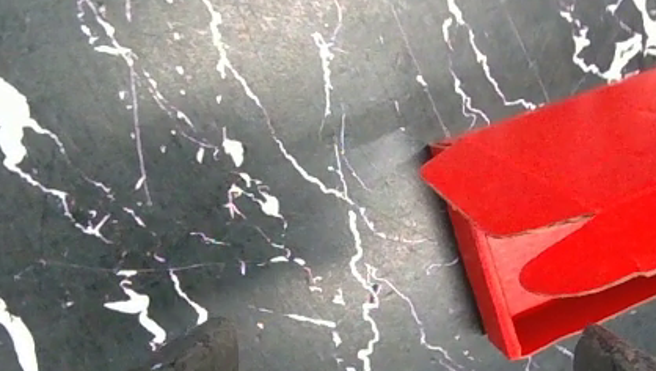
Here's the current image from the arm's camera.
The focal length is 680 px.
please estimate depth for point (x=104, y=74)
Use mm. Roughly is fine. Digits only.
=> 227
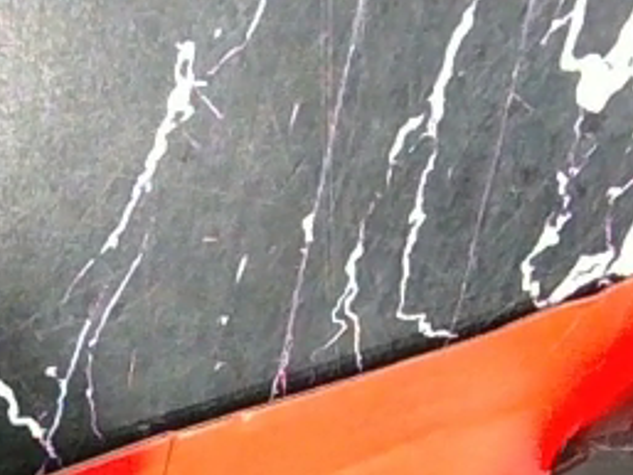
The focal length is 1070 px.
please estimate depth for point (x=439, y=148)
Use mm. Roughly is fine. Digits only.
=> 174
